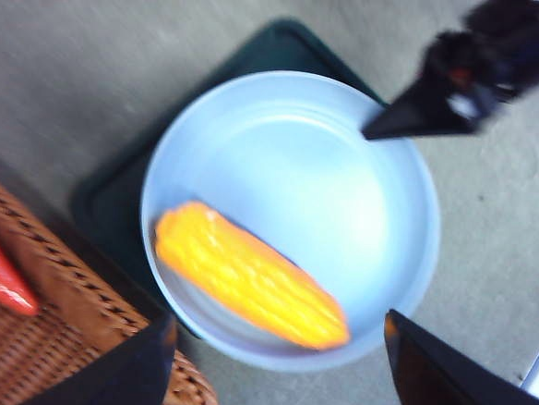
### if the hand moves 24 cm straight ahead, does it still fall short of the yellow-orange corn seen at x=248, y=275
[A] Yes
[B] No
B

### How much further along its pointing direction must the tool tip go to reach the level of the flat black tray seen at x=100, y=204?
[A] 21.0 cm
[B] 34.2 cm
A

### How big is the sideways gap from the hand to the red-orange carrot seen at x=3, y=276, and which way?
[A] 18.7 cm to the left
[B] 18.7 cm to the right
A

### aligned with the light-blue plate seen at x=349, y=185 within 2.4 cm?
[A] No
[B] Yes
A

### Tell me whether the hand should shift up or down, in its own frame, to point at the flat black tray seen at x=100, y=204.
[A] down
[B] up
A

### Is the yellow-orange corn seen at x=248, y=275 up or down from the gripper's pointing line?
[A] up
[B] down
B

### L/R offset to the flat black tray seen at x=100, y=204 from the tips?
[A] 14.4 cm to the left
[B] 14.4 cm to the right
A

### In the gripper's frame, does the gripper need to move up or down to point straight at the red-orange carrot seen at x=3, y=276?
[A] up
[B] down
B

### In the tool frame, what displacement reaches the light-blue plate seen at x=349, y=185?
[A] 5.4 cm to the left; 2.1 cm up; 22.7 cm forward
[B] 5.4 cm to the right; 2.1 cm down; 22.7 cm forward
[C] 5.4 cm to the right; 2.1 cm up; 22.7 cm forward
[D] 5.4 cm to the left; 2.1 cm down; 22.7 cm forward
B

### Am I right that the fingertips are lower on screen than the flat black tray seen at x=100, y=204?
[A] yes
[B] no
A

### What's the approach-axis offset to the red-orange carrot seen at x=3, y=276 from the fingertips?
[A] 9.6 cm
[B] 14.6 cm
B

